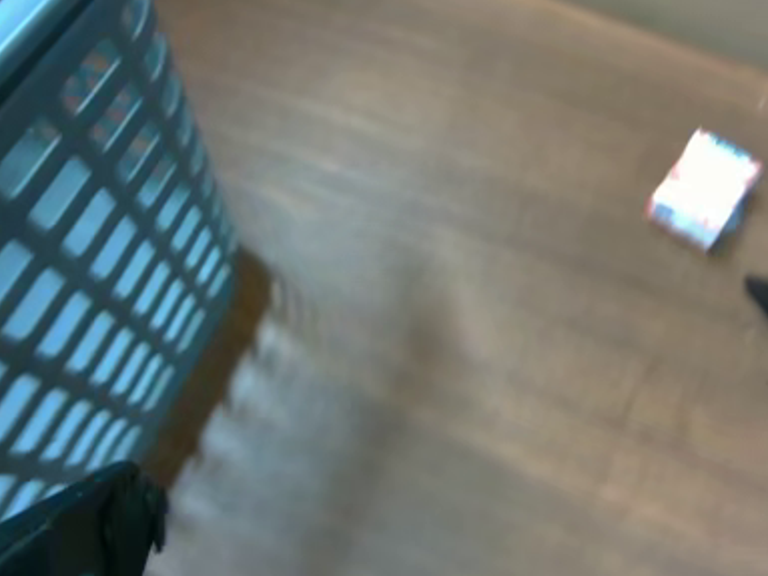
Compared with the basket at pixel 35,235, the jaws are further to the right in the image.
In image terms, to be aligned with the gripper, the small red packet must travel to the left.
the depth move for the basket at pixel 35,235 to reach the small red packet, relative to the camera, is farther
